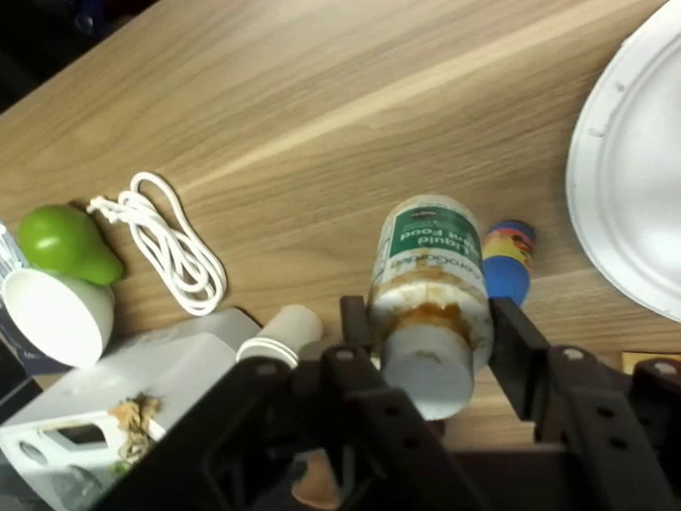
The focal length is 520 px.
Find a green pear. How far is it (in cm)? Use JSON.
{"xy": [66, 241], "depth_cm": 46.4}
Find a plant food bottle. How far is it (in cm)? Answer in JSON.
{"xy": [435, 241], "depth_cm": 17.7}
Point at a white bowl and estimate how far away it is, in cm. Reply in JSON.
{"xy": [59, 316], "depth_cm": 53.0}
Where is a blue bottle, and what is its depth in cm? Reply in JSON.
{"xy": [506, 265], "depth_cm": 30.5}
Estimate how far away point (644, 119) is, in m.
0.29
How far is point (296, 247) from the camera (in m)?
0.43
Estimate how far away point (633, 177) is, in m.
0.31
